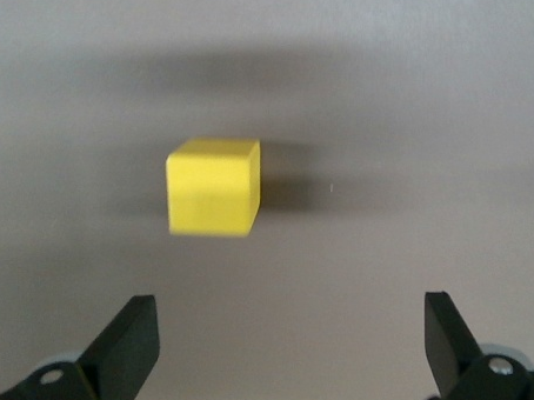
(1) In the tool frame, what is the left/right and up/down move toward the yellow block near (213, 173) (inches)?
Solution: Left by 2.2 in, up by 0.9 in.
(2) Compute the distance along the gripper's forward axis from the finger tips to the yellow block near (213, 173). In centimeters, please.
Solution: 12.1 cm.
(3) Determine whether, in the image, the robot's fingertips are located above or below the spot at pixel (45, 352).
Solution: Above.
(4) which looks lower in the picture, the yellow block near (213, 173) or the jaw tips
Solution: The jaw tips.
